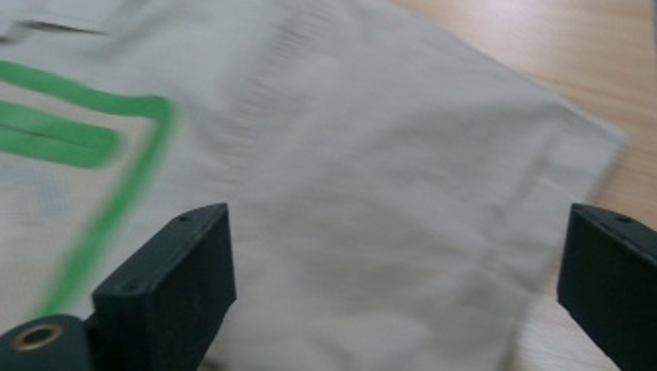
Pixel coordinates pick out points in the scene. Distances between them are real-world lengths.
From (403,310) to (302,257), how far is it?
0.035 m

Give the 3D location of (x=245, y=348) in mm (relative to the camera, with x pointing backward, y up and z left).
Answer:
(-121, -46, 23)

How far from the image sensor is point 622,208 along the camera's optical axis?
0.132m

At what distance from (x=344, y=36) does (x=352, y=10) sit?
17mm

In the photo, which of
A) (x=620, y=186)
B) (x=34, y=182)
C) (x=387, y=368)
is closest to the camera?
(x=387, y=368)

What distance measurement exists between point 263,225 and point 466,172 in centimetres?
7.1

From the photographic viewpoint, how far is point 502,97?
16.0 centimetres

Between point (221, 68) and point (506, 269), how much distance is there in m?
0.134

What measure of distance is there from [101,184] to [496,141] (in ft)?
0.459

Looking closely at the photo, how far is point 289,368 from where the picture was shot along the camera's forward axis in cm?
11.7

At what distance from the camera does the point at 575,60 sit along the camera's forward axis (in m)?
0.167

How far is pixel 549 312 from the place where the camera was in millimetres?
117

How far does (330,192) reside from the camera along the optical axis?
0.146m

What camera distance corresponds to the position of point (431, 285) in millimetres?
125

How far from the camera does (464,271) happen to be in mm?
126

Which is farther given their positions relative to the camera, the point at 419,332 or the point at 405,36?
the point at 405,36

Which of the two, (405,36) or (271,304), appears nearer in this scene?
(271,304)

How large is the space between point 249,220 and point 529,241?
0.090 metres

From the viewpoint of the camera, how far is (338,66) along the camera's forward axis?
6.98 inches

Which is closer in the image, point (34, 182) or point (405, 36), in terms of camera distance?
point (34, 182)

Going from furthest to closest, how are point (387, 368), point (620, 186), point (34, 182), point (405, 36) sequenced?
point (405, 36) > point (34, 182) > point (620, 186) > point (387, 368)

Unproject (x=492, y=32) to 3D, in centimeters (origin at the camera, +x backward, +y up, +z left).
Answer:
(-18.0, 6.5, -7.0)

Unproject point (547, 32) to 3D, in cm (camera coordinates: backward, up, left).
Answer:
(-17.7, 6.5, -9.3)
